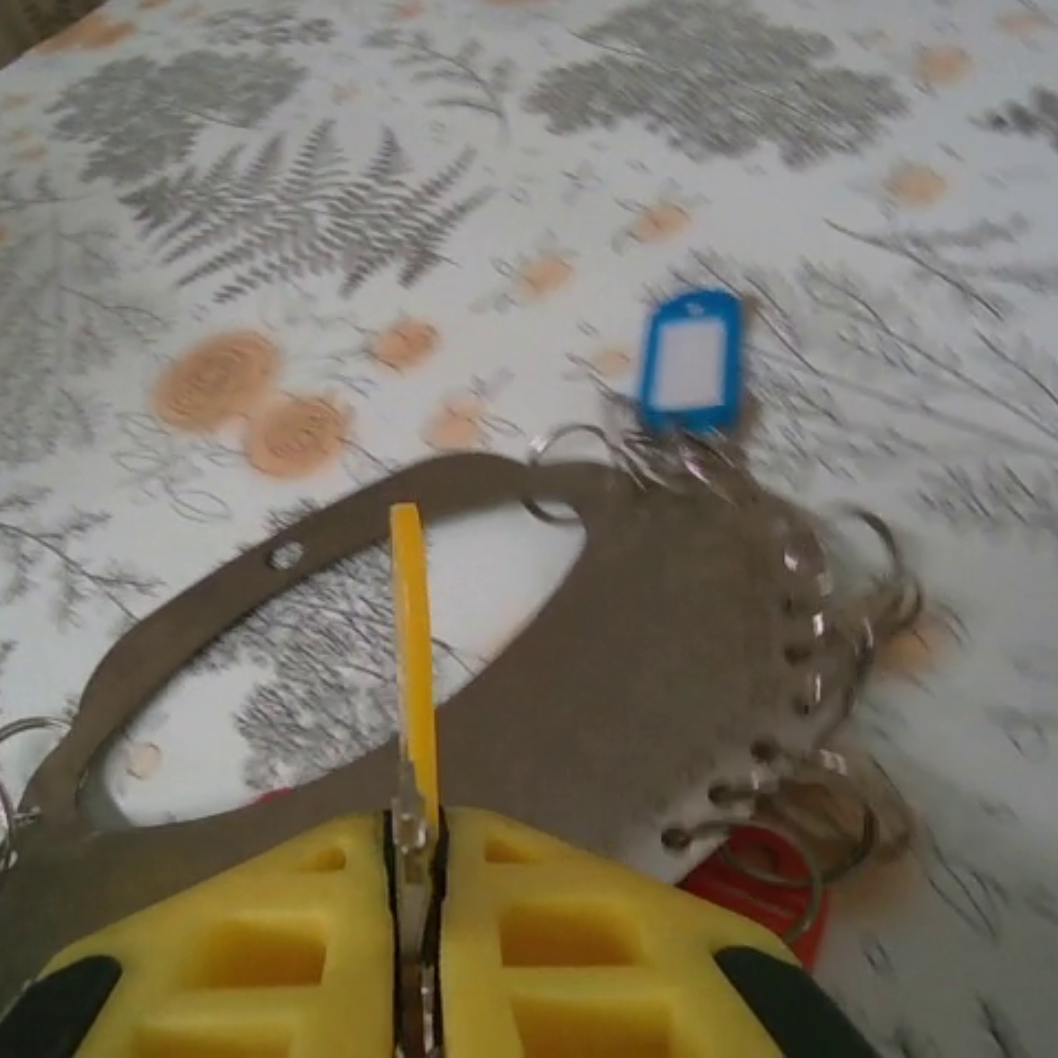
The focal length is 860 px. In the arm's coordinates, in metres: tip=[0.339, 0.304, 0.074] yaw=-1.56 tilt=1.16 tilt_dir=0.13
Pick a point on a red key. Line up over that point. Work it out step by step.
Red key: pixel (746, 882)
Spot straight below the gripper: (507, 979)
Offset right in the image: about 0.039 m
Offset up in the image: about 0.010 m
Image right, in the arm's axes = (cos(yaw), sin(yaw)) = (cos(-1.56), sin(-1.56)) = (0.011, -1.000)
Image up, in the arm's axes = (-sin(yaw), cos(yaw)) = (1.000, 0.011)
Move = offset right * image right + offset up * image up = 0.039 * (0.011, -1.000) + 0.010 * (1.000, 0.011) = (0.010, -0.039) m
Goal = tip + move = (0.339, 0.304) + (0.010, -0.039) = (0.349, 0.265) m
Distance to move = sqrt(0.010^2 + (-0.039)^2) = 0.040 m
Lined up to begin with (within 0.02 m)? 0.040 >= 0.02, so no
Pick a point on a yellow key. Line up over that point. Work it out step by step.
Yellow key: pixel (411, 640)
Spot straight below the gripper: (507, 979)
Offset right in the image: about 0.007 m, after correcting for the viewing angle (in raw pixels, the point is left of the landing spot)
Offset up in the image: about 0.011 m
Image right, in the arm's axes = (cos(yaw), sin(yaw)) = (cos(-1.56), sin(-1.56)) = (0.011, -1.000)
Image up, in the arm's axes = (-sin(yaw), cos(yaw)) = (1.000, 0.011)
Move = offset right * image right + offset up * image up = 0.007 * (0.011, -1.000) + 0.011 * (1.000, 0.011) = (0.011, -0.007) m
Goal = tip + move = (0.339, 0.304) + (0.011, -0.007) = (0.350, 0.297) m
Distance to move = sqrt(0.011^2 + (-0.007)^2) = 0.013 m
Lined up to begin with (within 0.02 m)? 0.013 < 0.02, so yes
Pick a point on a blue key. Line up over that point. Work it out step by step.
Blue key: pixel (693, 364)
Spot straight below the gripper: (507, 979)
Offset right in the image: about 0.057 m
Offset up in the image: about 0.125 m
Image right, in the arm's axes = (cos(yaw), sin(yaw)) = (cos(-1.56), sin(-1.56)) = (0.011, -1.000)
Image up, in the arm's axes = (-sin(yaw), cos(yaw)) = (1.000, 0.011)
Move = offset right * image right + offset up * image up = 0.057 * (0.011, -1.000) + 0.125 * (1.000, 0.011) = (0.126, -0.056) m
Goal = tip + move = (0.339, 0.304) + (0.126, -0.056) = (0.465, 0.248) m
Distance to move = sqrt(0.126^2 + (-0.056)^2) = 0.138 m
Lined up to begin with (within 0.02 m)? 0.138 >= 0.02, so no
